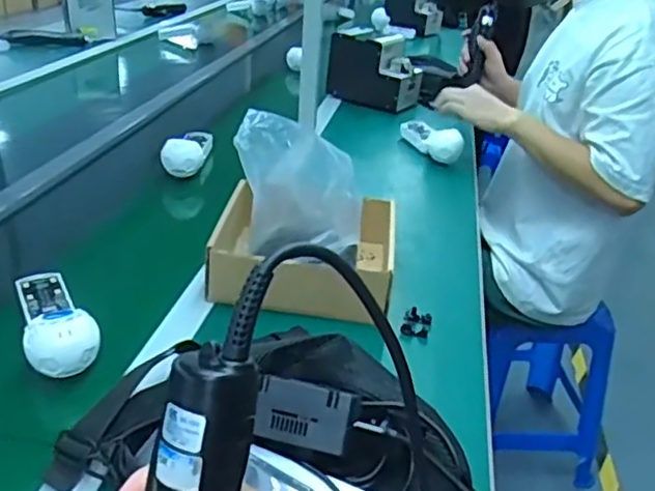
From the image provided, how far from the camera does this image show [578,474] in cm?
147.3

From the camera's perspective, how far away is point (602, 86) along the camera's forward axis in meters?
1.090

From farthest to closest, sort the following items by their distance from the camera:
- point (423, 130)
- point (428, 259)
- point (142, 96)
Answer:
point (142, 96) → point (423, 130) → point (428, 259)

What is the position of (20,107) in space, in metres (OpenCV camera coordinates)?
(-0.868, -0.391, 1.855)

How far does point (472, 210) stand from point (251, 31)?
1956mm

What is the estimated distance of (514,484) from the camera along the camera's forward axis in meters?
1.481

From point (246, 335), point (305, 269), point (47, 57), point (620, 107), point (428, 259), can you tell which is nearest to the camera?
point (246, 335)

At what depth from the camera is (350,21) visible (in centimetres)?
273.7

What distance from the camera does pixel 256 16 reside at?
105.38 inches

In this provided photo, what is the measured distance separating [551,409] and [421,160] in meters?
0.875

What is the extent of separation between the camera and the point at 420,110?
1535 mm

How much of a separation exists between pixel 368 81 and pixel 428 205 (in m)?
0.541

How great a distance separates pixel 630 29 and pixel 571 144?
0.659 ft

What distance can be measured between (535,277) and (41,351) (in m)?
0.923

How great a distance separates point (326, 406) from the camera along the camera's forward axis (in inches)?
18.99

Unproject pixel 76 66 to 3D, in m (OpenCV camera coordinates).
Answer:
(-0.727, -0.517, 1.899)

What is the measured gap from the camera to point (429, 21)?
2.442m

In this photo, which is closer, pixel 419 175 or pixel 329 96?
pixel 419 175

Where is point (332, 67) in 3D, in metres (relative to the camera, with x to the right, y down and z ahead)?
(0.011, -0.406, 1.500)

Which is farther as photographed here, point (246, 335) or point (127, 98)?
point (127, 98)

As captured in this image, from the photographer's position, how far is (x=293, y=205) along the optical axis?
2.532ft

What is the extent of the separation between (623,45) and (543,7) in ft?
1.243

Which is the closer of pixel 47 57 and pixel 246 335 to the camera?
pixel 246 335
